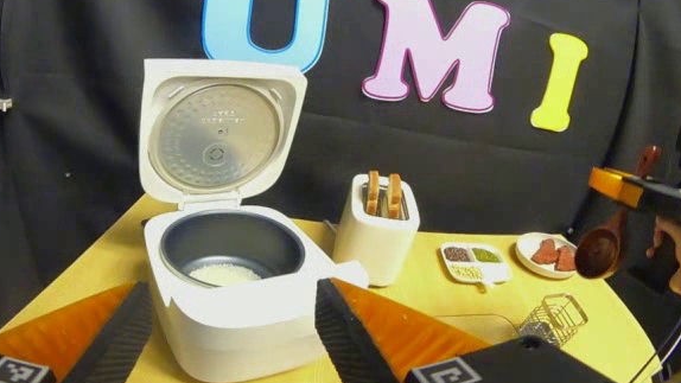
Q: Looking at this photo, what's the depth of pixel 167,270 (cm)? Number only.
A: 43.5
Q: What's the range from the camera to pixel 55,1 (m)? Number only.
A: 0.606
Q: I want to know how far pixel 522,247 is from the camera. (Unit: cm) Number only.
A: 90.6
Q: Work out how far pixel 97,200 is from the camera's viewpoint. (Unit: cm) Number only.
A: 88.3
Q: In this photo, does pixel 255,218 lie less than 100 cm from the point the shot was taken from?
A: Yes.
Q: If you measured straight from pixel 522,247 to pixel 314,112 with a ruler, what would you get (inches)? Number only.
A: 26.2
